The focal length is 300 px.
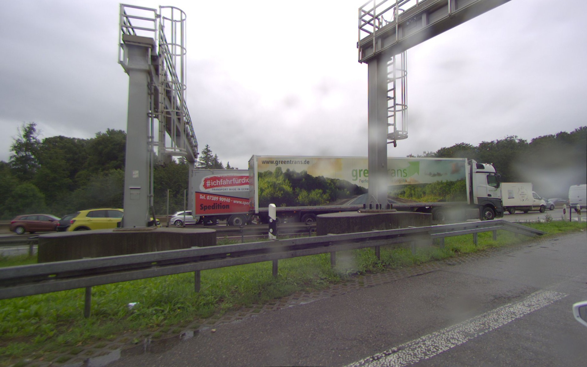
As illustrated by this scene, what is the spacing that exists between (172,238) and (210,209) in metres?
10.9

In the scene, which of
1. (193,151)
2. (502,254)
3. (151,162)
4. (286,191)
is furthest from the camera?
(193,151)

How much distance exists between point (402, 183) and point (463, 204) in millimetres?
4883

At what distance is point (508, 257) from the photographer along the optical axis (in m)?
6.81

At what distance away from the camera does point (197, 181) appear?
62.9ft

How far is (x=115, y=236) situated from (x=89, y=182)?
245ft

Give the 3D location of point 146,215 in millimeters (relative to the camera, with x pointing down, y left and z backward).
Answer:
(862, 4541, -9161)

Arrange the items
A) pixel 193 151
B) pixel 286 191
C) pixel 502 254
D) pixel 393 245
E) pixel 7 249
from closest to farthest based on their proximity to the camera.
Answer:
pixel 502 254 < pixel 393 245 < pixel 7 249 < pixel 286 191 < pixel 193 151

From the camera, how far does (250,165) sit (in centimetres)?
1558

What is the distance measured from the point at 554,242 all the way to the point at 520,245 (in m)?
1.51

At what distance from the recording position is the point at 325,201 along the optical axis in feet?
54.2

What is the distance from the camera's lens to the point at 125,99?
899 cm

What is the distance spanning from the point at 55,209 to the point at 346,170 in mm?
83511

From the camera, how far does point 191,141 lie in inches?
1007

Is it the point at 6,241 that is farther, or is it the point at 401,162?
the point at 401,162

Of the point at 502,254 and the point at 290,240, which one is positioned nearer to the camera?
the point at 502,254

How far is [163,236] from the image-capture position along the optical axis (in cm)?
851

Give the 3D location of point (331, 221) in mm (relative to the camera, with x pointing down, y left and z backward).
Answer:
(909, -953, -8017)

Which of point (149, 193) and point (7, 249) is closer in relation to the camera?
point (149, 193)

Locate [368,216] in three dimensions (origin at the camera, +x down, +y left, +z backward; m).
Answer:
(0.81, -1.98, -8.22)

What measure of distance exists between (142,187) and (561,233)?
47.7 ft

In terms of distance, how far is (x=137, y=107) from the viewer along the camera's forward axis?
8.89 meters

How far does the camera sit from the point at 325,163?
656 inches
